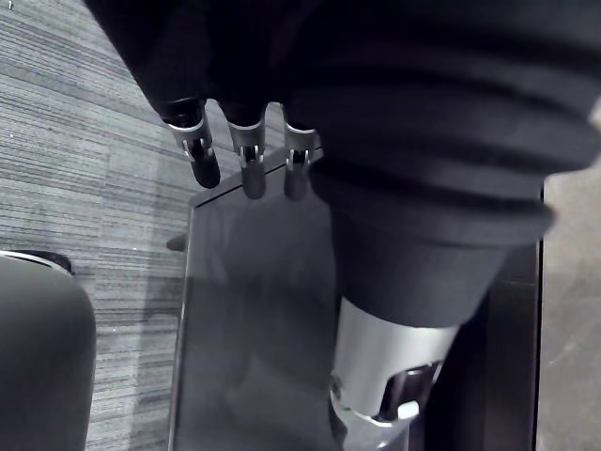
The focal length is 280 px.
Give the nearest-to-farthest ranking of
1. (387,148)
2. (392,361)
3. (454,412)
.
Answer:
(387,148)
(392,361)
(454,412)

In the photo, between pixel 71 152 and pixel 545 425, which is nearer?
pixel 545 425

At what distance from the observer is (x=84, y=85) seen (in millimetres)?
519

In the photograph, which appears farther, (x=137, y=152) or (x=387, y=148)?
(x=137, y=152)

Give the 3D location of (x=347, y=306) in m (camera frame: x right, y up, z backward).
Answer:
(0.012, -0.021, -0.081)

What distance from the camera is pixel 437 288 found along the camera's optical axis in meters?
0.07

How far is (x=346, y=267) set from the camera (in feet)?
0.25

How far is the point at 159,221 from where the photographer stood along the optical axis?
59.3cm

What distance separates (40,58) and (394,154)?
70.5 cm

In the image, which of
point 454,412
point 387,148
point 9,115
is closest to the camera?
point 387,148

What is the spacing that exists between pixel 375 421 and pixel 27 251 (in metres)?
0.63

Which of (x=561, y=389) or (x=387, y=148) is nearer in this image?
(x=387, y=148)

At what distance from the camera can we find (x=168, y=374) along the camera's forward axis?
60.6 cm

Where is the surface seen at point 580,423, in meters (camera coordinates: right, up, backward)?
(0.078, -0.054, -0.079)

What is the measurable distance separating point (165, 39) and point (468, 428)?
0.15 metres

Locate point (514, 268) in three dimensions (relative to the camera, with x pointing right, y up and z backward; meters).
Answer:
(0.070, -0.012, -0.096)

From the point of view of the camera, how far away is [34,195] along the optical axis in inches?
18.91

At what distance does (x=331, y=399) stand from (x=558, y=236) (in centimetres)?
9.4

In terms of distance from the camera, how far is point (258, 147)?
159 mm

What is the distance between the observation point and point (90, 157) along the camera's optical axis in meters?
0.53

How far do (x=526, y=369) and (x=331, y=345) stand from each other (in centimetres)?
10.1

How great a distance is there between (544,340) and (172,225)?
638 millimetres

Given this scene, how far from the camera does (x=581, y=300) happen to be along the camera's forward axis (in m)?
0.08
